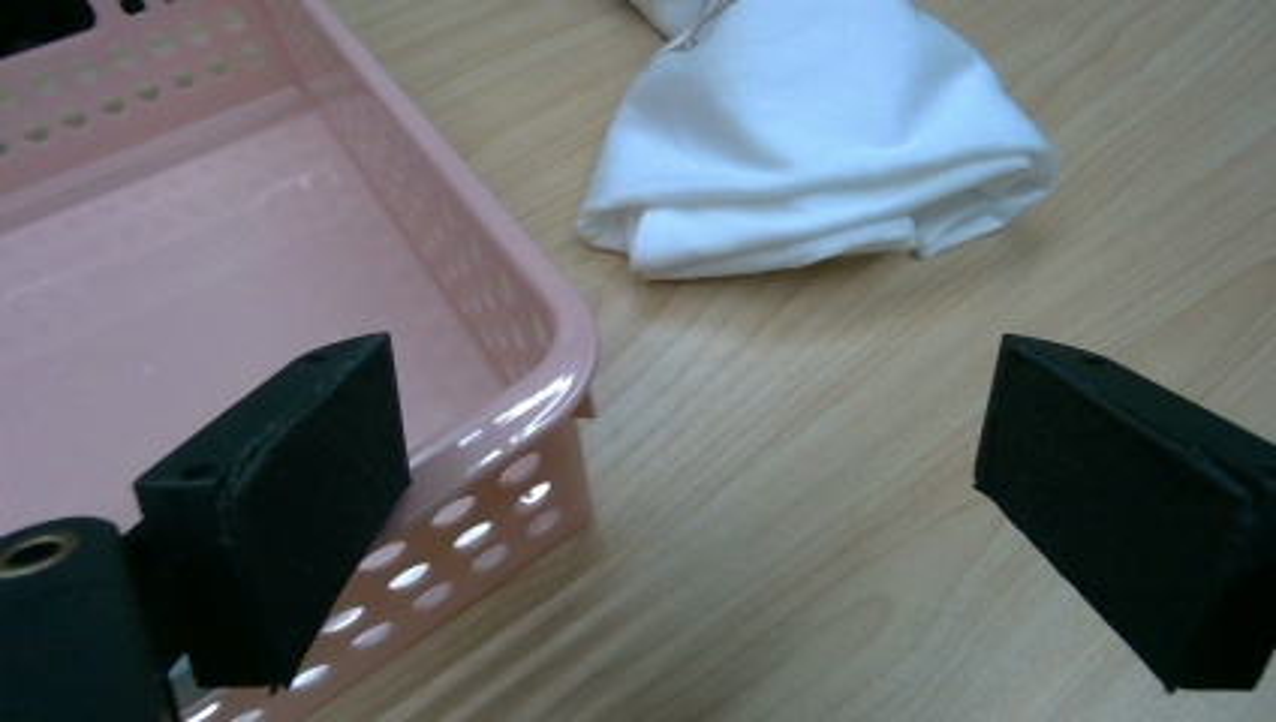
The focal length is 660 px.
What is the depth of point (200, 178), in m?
0.277
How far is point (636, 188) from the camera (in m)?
0.216
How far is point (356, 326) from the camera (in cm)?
22.4
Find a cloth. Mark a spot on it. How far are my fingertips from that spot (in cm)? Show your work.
Where the fingertips would meet: at (696, 372), depth ~ 11.2 cm
Cloth: at (823, 136), depth ~ 19.8 cm
Forward = object depth - fingertip depth = 19.8 - 11.2 = 8.6 cm
Right of the fingertips ~ 4.6 cm
Down from the fingertips ~ -7.0 cm
Distance = sqrt(forward**2 + right**2 + down**2) = sqrt(8.6**2 + 4.6**2 + (-7.0)**2) = 12.0 cm
